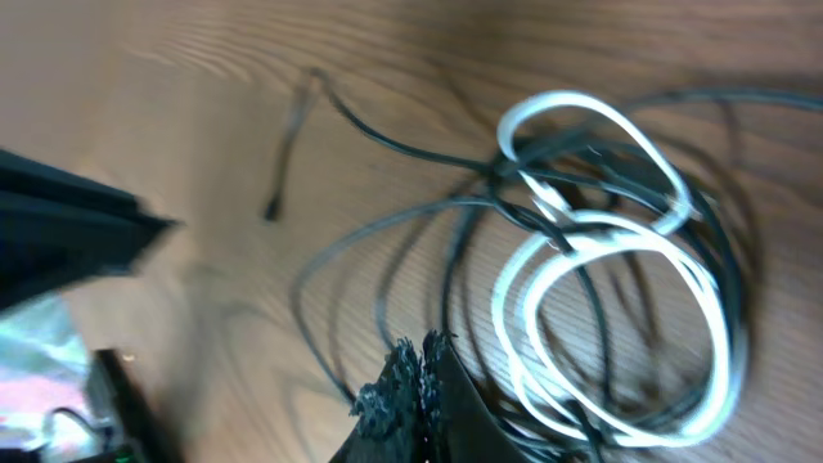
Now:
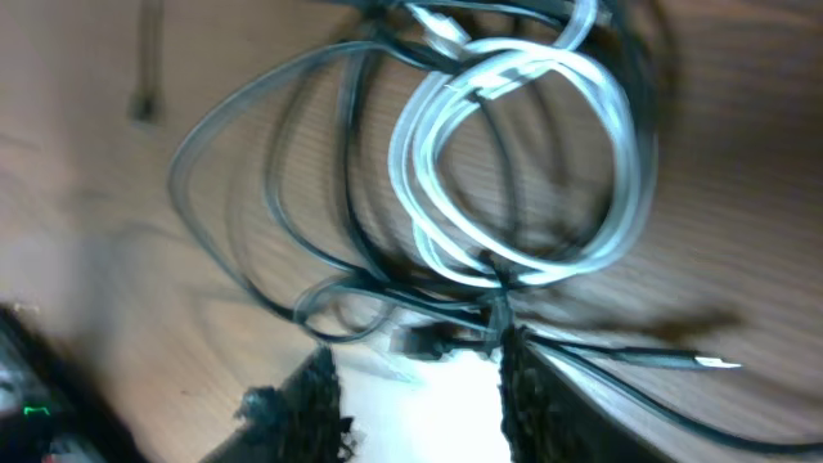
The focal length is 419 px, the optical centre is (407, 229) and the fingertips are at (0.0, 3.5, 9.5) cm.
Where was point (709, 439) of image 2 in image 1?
out of view
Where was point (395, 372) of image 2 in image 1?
out of view
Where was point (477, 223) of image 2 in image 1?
[570, 371]
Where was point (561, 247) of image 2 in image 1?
[653, 411]
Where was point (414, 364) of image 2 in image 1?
out of view
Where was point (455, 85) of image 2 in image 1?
[557, 246]
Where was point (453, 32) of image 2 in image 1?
[557, 201]
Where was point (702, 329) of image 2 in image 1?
out of view
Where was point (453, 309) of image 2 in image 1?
[539, 448]
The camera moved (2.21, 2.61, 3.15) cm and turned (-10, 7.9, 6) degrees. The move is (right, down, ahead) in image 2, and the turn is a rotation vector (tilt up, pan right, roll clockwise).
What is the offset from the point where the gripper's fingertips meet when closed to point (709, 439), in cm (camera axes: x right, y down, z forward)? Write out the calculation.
Match in image 1: out of view, so can't triangulate
Depth by eye ≈ 14.6 cm
Right of the camera ≈ 10.7 cm
Down from the camera ≈ 7.4 cm
Offset = (right, down, depth) - fingertips = (10.7, 7.4, 14.6) - (0.0, 3.5, 9.5) = (10.7, 3.9, 5.1) cm
Would closing now pinch that exact spot? no
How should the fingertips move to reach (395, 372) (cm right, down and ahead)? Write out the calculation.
Match in image 1: out of view, so can't triangulate
Depth by eye ≈ 21.2 cm
Right of the camera = (x - centre x) * depth / focal length = (395 - 407) * 21.2 / 419 = -0.6 cm
Down from the camera = (y - centre y) * depth / focal length = (372 - 229) * 21.2 / 419 = 7.2 cm
Offset = (right, down, depth) - fingertips = (-0.6, 7.2, 21.2) - (0.0, 3.5, 9.5) = (-0.6, 3.7, 11.7) cm
Would closing now pinch that exact spot? no
